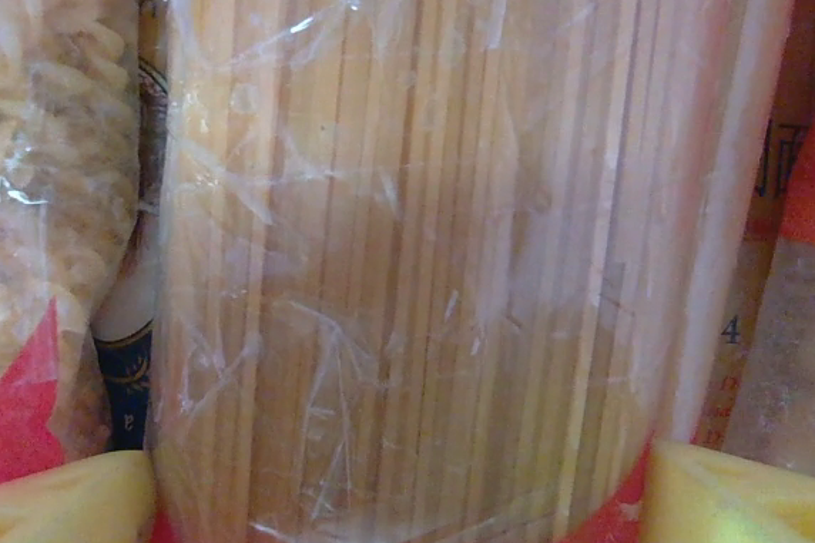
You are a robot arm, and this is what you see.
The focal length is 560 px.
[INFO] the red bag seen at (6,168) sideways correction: left by 6.0 centimetres
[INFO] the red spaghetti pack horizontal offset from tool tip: right by 0.8 centimetres
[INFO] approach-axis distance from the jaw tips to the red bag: 1.4 centimetres
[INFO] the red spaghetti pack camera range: 7.9 centimetres
